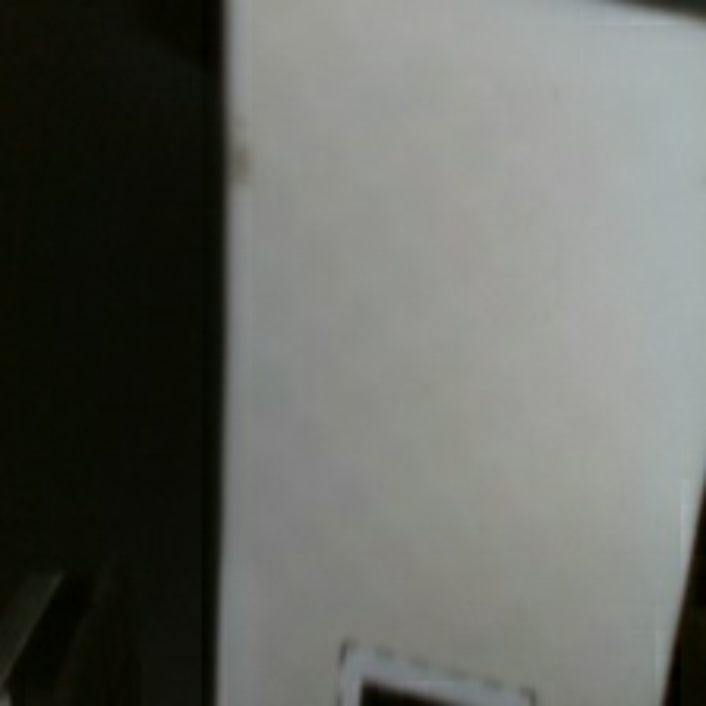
A string stretched from the spot at pixel (74, 417) to the spot at pixel (45, 130) would measure 7.3 cm.
Between the spot at pixel (149, 45) and the spot at pixel (74, 70), the distance is 3.3 cm.
The vector from the spot at pixel (193, 181) to the spot at pixel (181, 499) has a length of 8.5 cm.
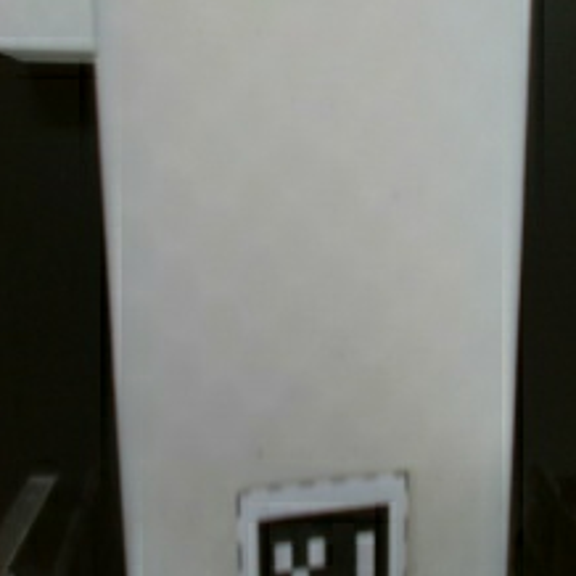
A string stretched from the spot at pixel (35, 180) to the spot at pixel (27, 331) would measure 4.4 cm.
Between the spot at pixel (540, 43) and the spot at pixel (542, 233), the distance is 5.9 cm.
The vector from the spot at pixel (54, 141) to the spot at pixel (561, 202) has a length of 27.2 cm.
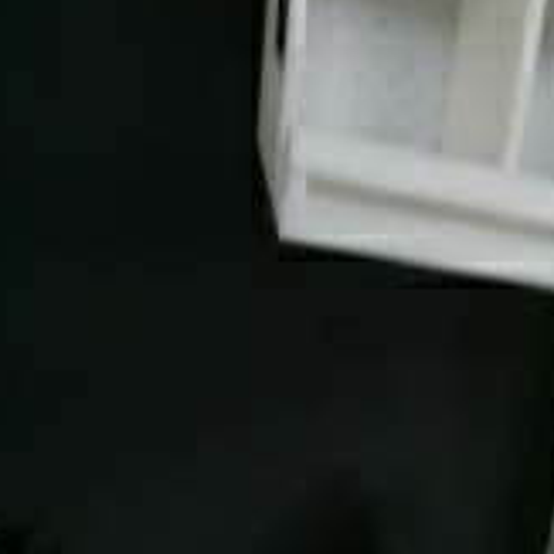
A string stretched from the spot at pixel (375, 52) to the spot at pixel (62, 164) would measure 10.0 cm.
Between the spot at pixel (521, 8) and the spot at pixel (344, 484), the distance is 11.5 cm.
The vector from the spot at pixel (151, 39) to the spot at pixel (484, 147) has a length of 10.1 cm.
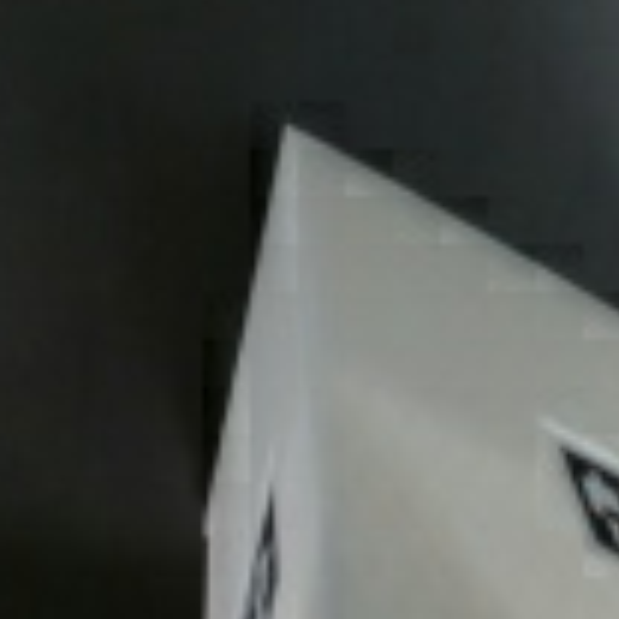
A string stretched from the spot at pixel (217, 616) to the spot at pixel (145, 235) would measure 5.4 cm.
Between the spot at pixel (550, 479) and the spot at pixel (568, 395), the distance is 3.0 cm.
The vector from the spot at pixel (383, 26) to the spot at pixel (44, 288) has a length of 8.4 cm.
